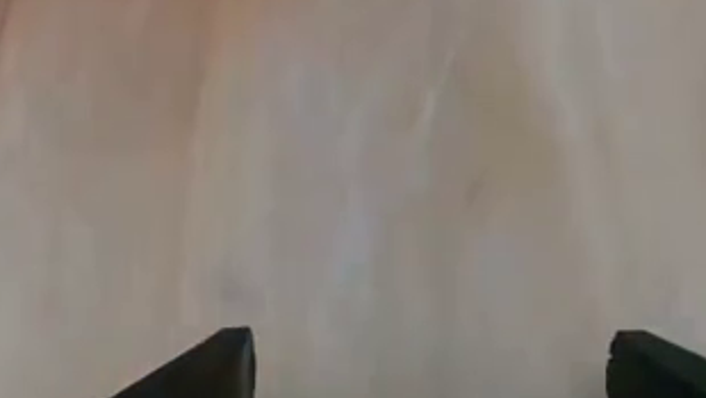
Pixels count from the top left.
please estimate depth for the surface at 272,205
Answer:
13.3 centimeters, roughly.
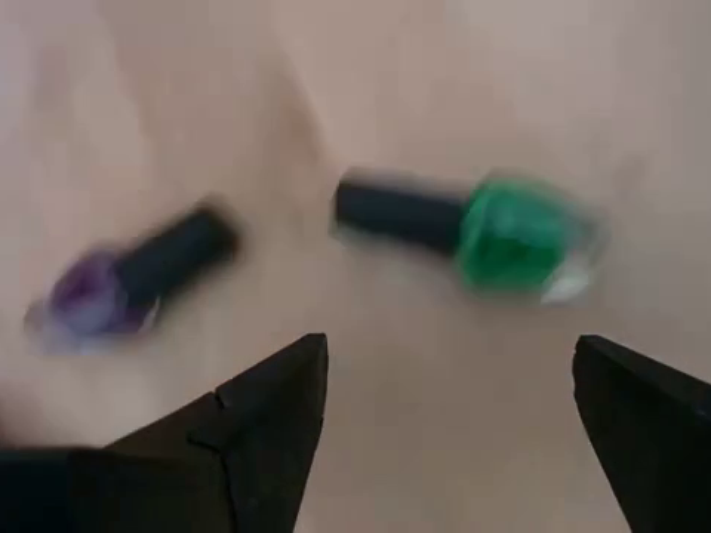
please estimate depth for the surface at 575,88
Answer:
10.7 centimeters, roughly.
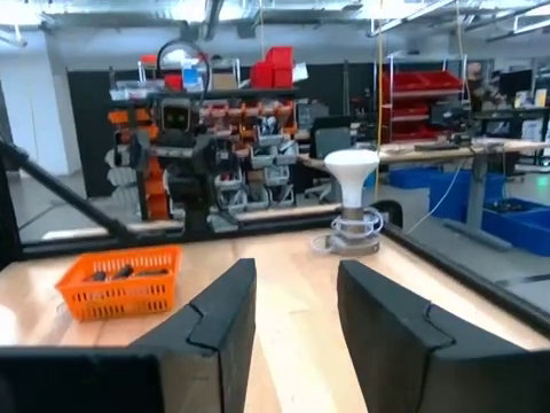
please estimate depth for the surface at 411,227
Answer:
323.1 centimeters, roughly.
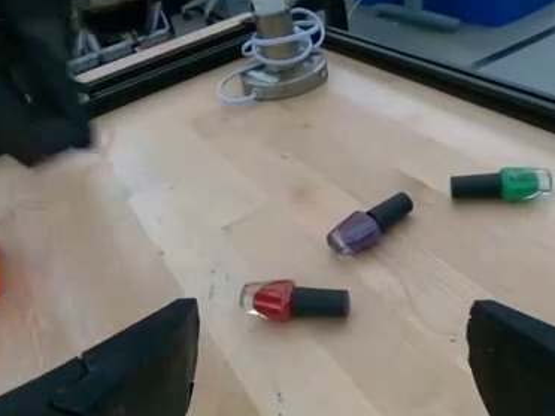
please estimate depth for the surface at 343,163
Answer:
39.5 centimeters, roughly.
